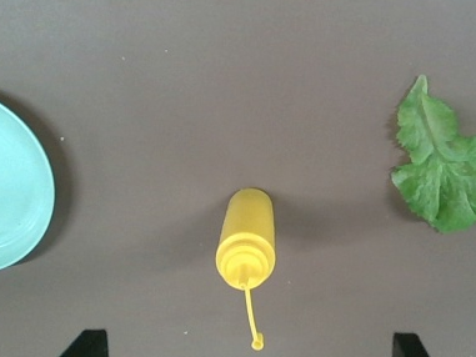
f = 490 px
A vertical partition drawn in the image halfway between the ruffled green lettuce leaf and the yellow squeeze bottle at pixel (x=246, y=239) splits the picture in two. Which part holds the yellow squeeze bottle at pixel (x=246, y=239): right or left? left
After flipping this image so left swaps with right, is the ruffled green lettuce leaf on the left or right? left
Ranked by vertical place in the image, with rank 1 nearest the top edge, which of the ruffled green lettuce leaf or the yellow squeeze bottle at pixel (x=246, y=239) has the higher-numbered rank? the yellow squeeze bottle
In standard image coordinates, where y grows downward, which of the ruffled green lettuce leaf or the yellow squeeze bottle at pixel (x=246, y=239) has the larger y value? the yellow squeeze bottle
